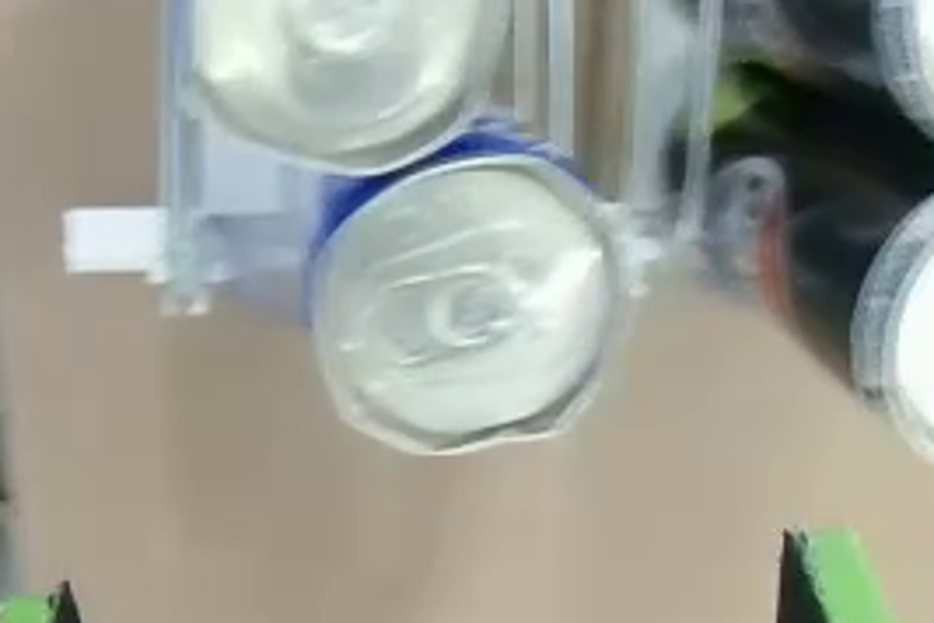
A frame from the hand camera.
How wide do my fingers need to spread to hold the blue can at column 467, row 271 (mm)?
Measured across, the blue can at column 467, row 271 comes to 51 mm.
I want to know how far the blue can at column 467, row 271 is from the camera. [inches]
Seen from the camera, the blue can at column 467, row 271 lies at a depth of 7.8 in.
